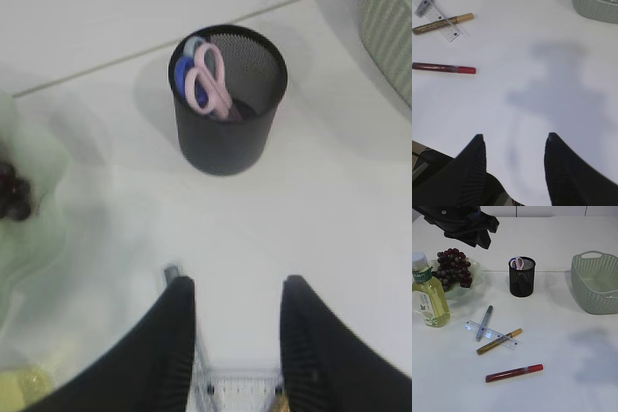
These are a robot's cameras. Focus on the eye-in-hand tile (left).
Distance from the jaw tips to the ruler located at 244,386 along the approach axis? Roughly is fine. Approx. 15 cm.
